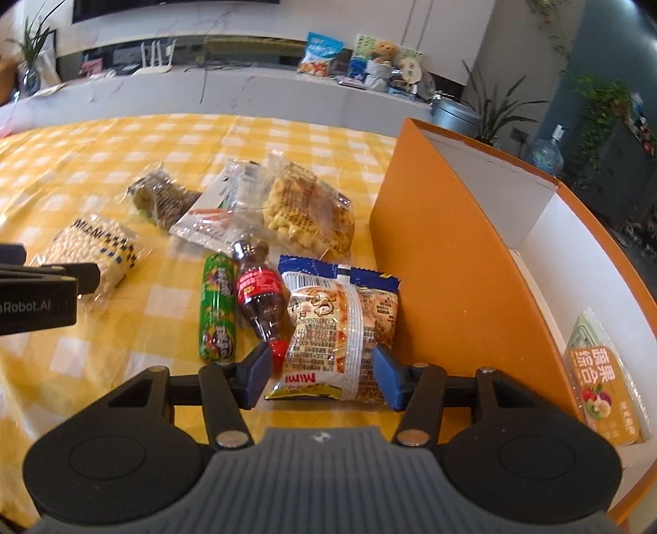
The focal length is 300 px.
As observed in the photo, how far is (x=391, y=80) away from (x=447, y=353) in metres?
1.692

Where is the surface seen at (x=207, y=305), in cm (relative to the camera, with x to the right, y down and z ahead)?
(-7.3, 1.8, 18.6)

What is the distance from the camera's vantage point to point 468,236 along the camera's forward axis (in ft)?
0.445

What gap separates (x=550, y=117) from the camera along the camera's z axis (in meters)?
1.582

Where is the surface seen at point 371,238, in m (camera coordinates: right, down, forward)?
(0.046, -0.037, 0.291)

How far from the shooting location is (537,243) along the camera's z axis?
306mm

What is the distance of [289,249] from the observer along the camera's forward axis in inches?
8.63

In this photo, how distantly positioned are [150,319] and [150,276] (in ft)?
0.133

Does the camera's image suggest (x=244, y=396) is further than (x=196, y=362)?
No

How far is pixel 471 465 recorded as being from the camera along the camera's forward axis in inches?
1.79

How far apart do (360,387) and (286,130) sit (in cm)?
42.2

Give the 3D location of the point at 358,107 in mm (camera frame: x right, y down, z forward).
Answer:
(177, -854, 1373)

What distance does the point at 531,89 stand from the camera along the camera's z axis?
1463 mm

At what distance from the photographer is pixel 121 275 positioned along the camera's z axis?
7.64 inches

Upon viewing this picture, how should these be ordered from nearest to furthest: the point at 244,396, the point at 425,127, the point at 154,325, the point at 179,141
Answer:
the point at 244,396, the point at 154,325, the point at 425,127, the point at 179,141

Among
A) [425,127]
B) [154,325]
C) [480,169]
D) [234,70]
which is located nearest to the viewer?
[154,325]

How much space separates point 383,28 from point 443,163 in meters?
1.694

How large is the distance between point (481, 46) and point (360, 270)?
200.6 centimetres

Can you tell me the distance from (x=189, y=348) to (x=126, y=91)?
1.612m

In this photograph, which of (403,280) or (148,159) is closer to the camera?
(403,280)

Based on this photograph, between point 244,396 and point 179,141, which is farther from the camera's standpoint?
point 179,141

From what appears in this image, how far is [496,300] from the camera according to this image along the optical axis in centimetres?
11.1

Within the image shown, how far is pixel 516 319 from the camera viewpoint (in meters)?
0.097
